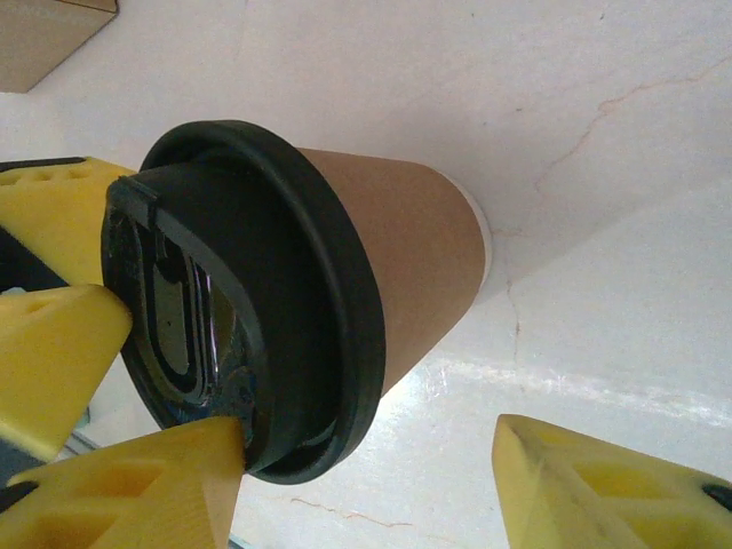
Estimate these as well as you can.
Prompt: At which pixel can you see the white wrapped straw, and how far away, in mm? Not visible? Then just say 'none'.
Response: none

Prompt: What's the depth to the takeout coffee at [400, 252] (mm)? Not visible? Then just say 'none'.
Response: 101 millimetres

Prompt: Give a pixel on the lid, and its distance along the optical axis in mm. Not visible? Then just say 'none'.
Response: [320, 297], 82 millimetres

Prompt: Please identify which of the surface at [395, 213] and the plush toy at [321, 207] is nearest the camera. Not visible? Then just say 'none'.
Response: none

